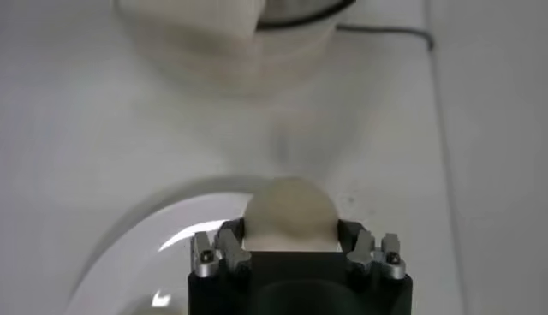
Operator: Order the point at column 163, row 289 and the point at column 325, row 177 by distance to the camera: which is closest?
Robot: The point at column 163, row 289.
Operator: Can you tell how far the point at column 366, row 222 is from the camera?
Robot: 362 mm.
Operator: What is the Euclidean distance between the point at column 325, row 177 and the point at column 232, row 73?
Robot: 184 mm.
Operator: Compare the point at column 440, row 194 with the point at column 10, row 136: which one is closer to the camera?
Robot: The point at column 10, row 136.
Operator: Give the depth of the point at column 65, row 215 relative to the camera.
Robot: 295 mm.
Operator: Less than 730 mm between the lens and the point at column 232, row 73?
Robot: Yes.
